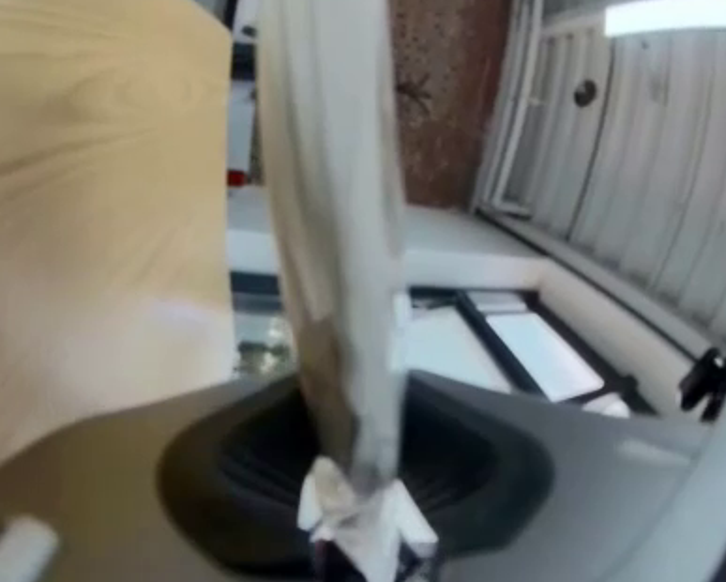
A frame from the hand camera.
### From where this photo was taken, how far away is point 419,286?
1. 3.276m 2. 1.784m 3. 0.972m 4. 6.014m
2

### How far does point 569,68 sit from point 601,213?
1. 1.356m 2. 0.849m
1

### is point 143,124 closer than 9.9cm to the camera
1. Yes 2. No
2

